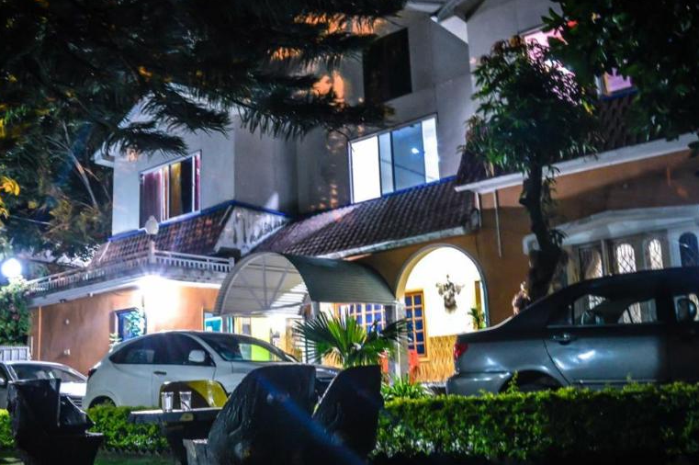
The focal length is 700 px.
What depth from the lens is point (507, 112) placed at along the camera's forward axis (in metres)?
10.2

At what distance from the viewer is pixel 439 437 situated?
6954 mm

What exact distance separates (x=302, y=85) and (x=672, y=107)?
3777 mm

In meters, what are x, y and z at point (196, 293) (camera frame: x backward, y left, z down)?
(-17.76, 3.94, 1.57)

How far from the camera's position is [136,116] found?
2120 cm

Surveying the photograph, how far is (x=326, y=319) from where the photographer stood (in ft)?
31.0

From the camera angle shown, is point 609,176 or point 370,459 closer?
point 370,459

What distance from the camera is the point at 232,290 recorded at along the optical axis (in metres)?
16.0

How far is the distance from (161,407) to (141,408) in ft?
7.37

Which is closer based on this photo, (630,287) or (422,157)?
(630,287)

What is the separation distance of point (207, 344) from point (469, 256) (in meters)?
5.55

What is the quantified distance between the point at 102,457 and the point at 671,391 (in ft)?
25.7

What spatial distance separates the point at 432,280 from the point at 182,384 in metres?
10.7

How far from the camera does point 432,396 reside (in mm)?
7814

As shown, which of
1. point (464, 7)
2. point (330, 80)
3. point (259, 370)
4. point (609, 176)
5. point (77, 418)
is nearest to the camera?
point (259, 370)

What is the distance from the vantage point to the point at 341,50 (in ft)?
24.0

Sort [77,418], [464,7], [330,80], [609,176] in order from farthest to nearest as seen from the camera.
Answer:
[330,80] → [464,7] → [609,176] → [77,418]

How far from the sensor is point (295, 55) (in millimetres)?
8811

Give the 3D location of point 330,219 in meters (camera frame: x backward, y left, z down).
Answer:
(-17.82, 0.50, -0.34)

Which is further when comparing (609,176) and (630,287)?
(609,176)

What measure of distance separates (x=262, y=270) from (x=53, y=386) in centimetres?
990

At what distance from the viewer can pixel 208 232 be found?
18524 millimetres

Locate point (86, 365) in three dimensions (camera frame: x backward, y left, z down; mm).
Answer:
(-19561, 7505, 3791)
